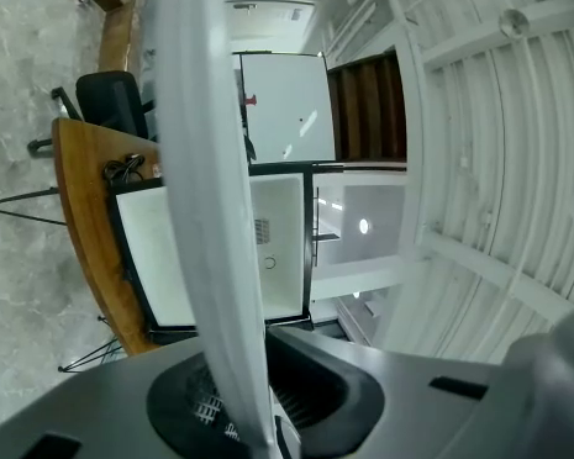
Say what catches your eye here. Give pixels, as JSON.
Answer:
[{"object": "white bar", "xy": [215, 225]}]

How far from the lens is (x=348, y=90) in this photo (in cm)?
190.7

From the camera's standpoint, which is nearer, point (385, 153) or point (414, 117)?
point (414, 117)

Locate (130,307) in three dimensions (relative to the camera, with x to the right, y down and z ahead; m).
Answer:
(-0.395, 0.199, 0.350)

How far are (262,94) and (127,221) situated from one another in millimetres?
1796

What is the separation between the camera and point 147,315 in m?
0.40

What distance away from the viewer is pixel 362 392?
4.9 cm

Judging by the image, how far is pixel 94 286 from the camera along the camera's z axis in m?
0.26

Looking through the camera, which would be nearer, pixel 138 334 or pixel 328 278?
pixel 138 334

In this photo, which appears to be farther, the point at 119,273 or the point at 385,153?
the point at 385,153

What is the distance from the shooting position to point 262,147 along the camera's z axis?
1711 millimetres

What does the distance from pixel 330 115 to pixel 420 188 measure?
1.10 meters

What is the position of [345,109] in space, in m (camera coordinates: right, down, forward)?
(0.702, -1.395, 1.976)

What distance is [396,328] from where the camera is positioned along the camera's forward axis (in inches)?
75.33

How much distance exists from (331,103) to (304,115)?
0.39 metres

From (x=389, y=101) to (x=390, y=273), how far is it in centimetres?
174.0

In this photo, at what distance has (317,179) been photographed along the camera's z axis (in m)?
1.84

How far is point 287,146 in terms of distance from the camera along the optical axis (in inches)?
69.14
